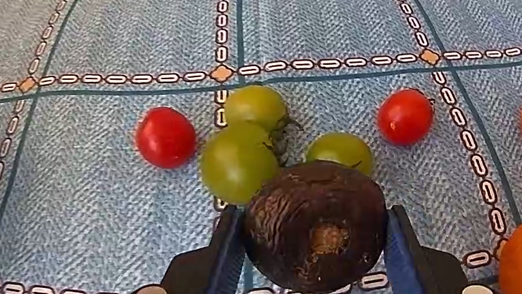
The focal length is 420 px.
If you cropped inward from the right edge of this photo, which would be cut off first, the dark brown fruit at (317,224) or the red tomato at (165,141)?

the dark brown fruit

If the dark brown fruit at (317,224) and the smaller green tomato at (340,147) swapped places, would the dark brown fruit at (317,224) end up farther from the camera than it is now?

yes

Splitting the picture with one vertical line so the dark brown fruit at (317,224) and the red tomato at (165,141) land on different sides, which side gets the red tomato at (165,141): right or left?

left

If a banner gradually covered the image from the top down, which of the dark brown fruit at (317,224) or the red tomato at (165,141) would be hidden first?

the red tomato

Rebuilding this photo as paper cutout layers, should the red tomato at (165,141) be placed in front of the dark brown fruit at (317,224)?

no

